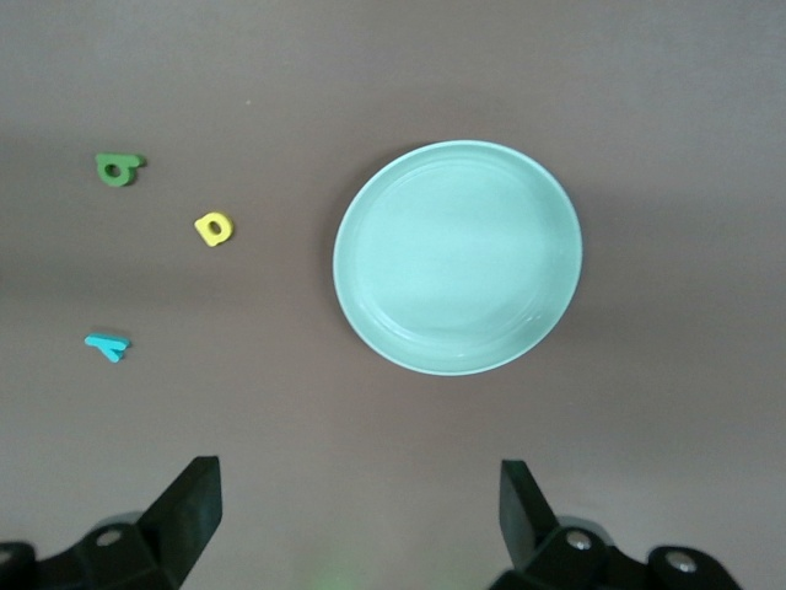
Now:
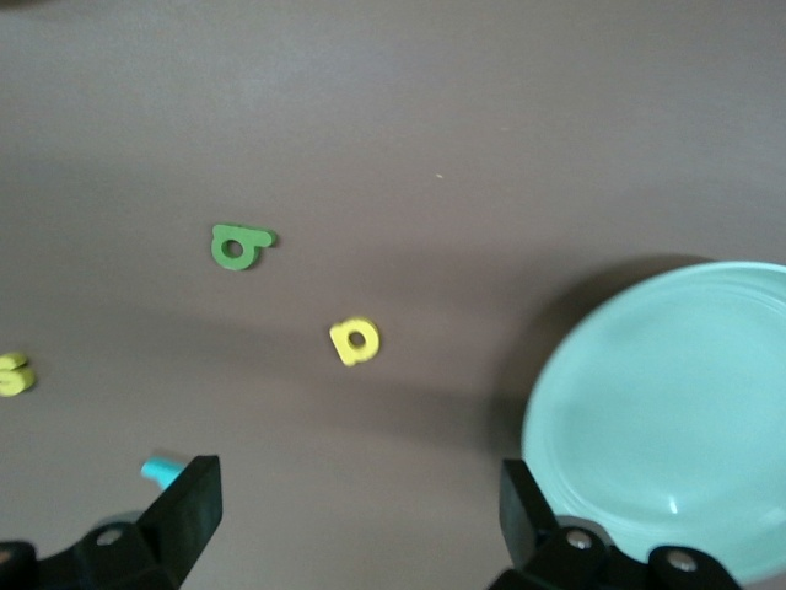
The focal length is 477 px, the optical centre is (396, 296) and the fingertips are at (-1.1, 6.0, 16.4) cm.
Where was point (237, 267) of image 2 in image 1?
[119, 184]
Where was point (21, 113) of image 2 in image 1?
out of view
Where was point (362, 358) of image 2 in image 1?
[221, 240]
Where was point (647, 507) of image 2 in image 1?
[449, 328]
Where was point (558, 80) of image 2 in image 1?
[317, 23]
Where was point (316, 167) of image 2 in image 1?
[160, 105]
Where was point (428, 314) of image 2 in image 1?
[262, 202]
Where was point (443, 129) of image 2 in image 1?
[245, 68]
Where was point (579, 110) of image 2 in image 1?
[336, 43]
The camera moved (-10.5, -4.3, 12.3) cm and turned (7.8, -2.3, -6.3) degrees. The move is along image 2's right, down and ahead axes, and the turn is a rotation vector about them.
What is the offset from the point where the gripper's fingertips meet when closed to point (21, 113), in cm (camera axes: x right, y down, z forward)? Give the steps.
Match in image 1: out of view, so can't triangulate
Estimated depth ≈ 25.0 cm
Right of the camera ≈ -19.9 cm
Down from the camera ≈ -9.7 cm
From the fingertips = (right, down, depth) − fingertips = (-19.9, -9.7, 25.0) − (-1.1, 6.0, 16.4) = (-18.8, -15.7, 8.6) cm
Would closing now pinch that exact spot? no
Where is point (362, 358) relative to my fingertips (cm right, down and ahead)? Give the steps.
Match in image 1: (221, 240)
Lens distortion: small
Without the rotation = (221, 240) rotated by (-7.8, 2.3, 6.3) degrees = (247, 288)
Parallax in x = 247 − 362 = -115 px
Pixels from centre = 247 − 396 = -149 px
Depth = (focal length × move right − pixels from centre × move ahead) / parallax = (477 × (-10.5) − (-149) × 12.3) / (-115) = (-5008.5 − (-1832.7)) / (-115) = -3175.8 / (-115) = 27.6 cm
Right of the camera = (x − centre x) × depth / focal length = (362 − 396) × 27.6 / 477 = -2.0 cm
Down from the camera = (y − centre y) × depth / focal length = (358 − 296) × 27.6 / 477 = 3.6 cm
From the fingertips = (right, down, depth) − fingertips = (-2.0, 3.6, 27.6) − (-1.1, 6.0, 16.4) = (-0.9, -2.4, 11.2) cm
Would closing now pinch that exact spot? no
